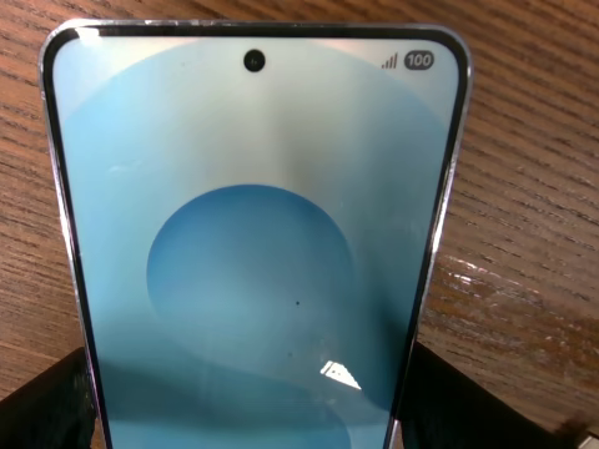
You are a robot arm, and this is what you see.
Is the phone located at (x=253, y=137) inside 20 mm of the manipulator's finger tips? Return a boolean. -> False
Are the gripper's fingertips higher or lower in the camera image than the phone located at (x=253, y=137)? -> Lower
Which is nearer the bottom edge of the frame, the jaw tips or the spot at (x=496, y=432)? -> The spot at (x=496, y=432)
